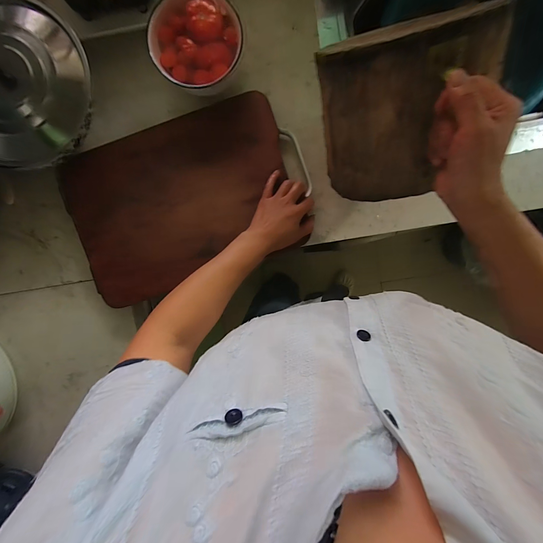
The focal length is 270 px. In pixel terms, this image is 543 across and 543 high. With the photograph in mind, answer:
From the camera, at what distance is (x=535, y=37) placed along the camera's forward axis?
48.2cm

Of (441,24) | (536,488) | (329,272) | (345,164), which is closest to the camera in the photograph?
(536,488)

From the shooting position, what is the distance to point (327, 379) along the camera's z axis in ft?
0.591

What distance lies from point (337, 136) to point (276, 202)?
137 millimetres

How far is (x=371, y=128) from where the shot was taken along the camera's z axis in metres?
0.296

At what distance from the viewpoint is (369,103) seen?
0.929ft

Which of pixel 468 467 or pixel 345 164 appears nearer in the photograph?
pixel 468 467

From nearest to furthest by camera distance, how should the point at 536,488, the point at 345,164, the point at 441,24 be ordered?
the point at 536,488 → the point at 441,24 → the point at 345,164

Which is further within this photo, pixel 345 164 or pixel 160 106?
pixel 160 106

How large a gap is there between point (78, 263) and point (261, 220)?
394 millimetres

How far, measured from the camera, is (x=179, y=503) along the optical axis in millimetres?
136

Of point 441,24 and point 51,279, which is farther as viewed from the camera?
point 51,279

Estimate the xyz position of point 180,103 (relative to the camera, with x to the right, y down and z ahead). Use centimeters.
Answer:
(-16.6, -30.6, 49.5)

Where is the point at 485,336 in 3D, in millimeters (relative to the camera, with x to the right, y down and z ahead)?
(167, 51, 213)

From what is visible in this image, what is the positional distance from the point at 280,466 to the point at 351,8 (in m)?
0.685

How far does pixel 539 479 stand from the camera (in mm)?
130

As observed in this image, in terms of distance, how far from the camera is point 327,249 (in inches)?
49.58

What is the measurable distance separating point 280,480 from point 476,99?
0.314m

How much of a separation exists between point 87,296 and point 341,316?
492 mm

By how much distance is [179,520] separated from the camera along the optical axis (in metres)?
0.131

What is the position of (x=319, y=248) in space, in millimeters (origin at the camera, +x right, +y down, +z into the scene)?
(219, -106, 1248)

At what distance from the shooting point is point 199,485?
141 mm

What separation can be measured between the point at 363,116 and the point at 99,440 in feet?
1.184
